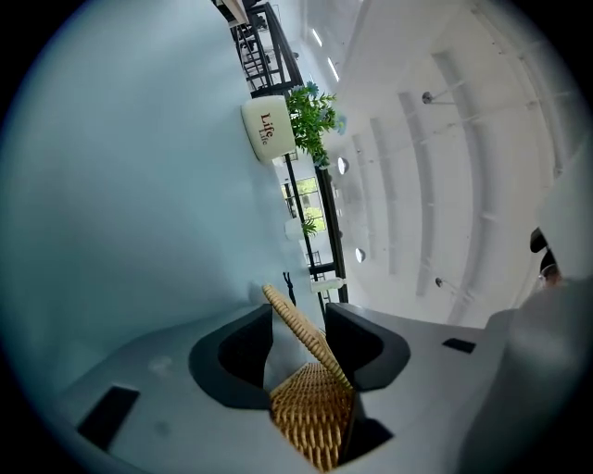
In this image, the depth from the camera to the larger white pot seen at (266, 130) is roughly 202 millimeters.
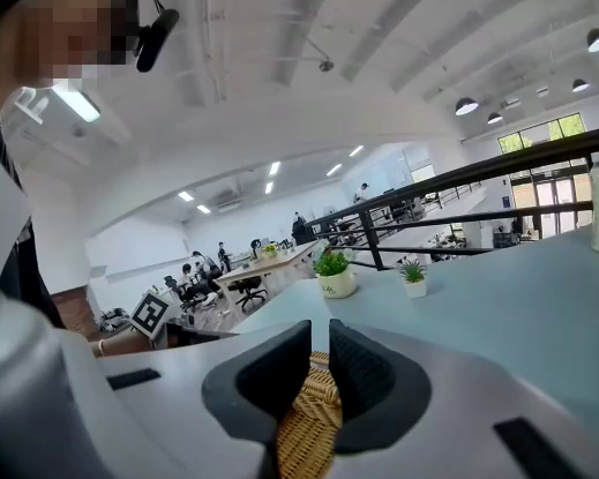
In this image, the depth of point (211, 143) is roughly 2315 millimeters.
